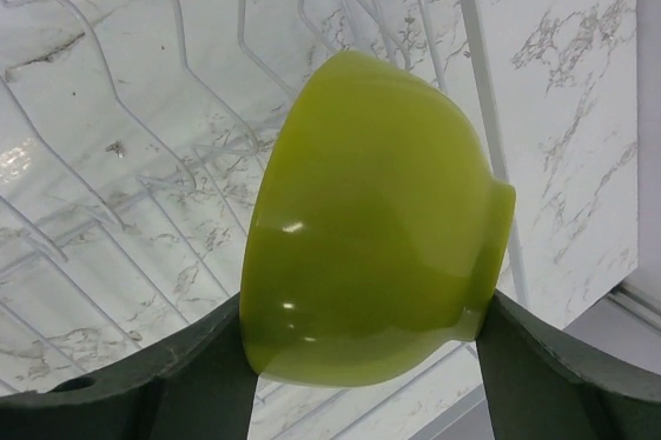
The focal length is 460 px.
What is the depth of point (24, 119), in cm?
22.2
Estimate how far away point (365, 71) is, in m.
0.12
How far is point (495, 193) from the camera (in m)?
0.13
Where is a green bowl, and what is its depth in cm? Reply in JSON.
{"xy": [365, 230], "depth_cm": 10.7}
